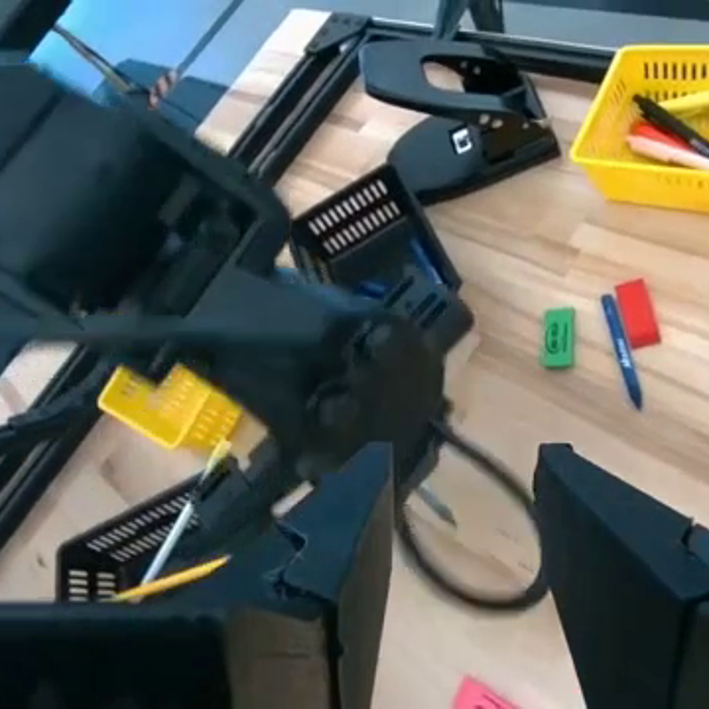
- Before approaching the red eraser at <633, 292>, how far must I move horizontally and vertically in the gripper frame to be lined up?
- 14.6 centimetres right; 5.8 centimetres down
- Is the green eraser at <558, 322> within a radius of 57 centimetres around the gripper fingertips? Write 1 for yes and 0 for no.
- 1
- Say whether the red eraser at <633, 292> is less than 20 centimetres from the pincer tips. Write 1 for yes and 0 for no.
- 0
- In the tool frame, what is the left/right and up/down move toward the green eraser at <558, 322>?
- 9.6 centimetres right; 8.2 centimetres down
